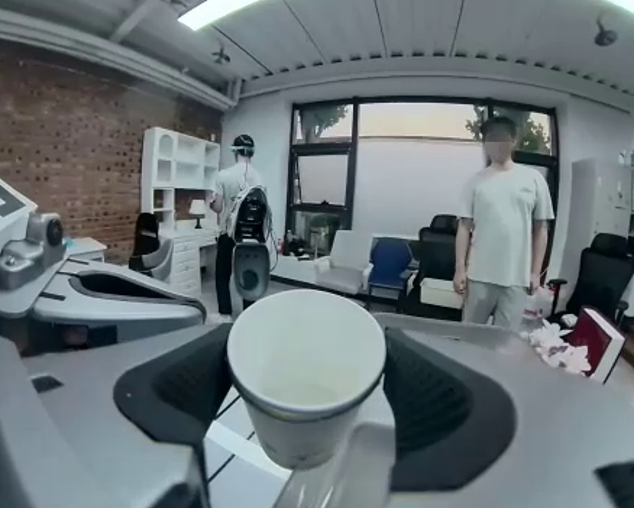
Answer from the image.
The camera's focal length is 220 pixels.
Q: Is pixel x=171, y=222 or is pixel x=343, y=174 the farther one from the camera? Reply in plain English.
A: Pixel x=343, y=174.
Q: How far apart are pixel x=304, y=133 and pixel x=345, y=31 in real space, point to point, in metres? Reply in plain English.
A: Best guess: 1.49 m.
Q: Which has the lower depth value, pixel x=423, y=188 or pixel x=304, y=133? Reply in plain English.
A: The closer one is pixel x=423, y=188.
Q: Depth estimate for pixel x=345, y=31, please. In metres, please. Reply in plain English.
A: Looks like 1.44 m.
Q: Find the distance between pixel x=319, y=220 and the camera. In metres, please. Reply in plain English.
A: Around 2.99 m.
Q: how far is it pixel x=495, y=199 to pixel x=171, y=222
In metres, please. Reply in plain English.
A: Around 2.95 m.
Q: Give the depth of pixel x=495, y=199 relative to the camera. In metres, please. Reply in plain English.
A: 0.95 m or so.
